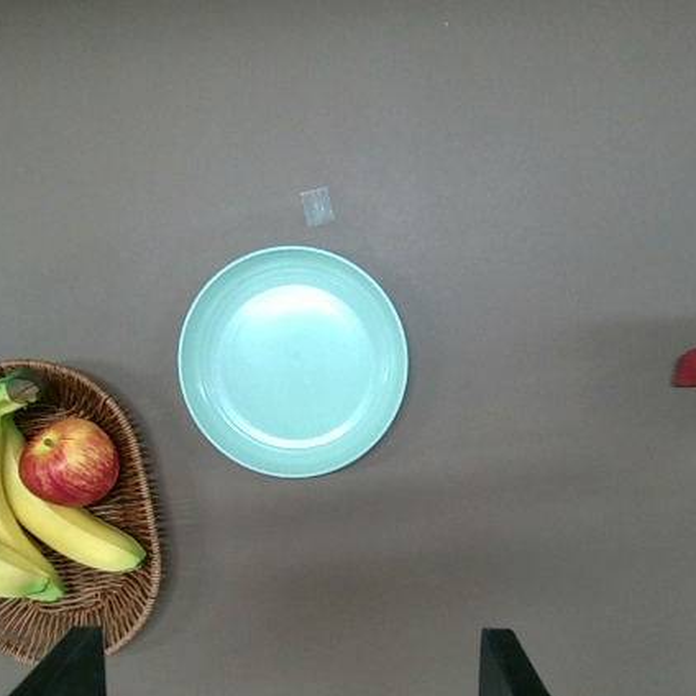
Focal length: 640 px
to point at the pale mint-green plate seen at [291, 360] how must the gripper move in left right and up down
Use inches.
left 1.1 and up 2.5
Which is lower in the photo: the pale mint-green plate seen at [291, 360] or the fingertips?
The fingertips.
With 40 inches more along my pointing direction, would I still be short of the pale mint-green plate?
No.
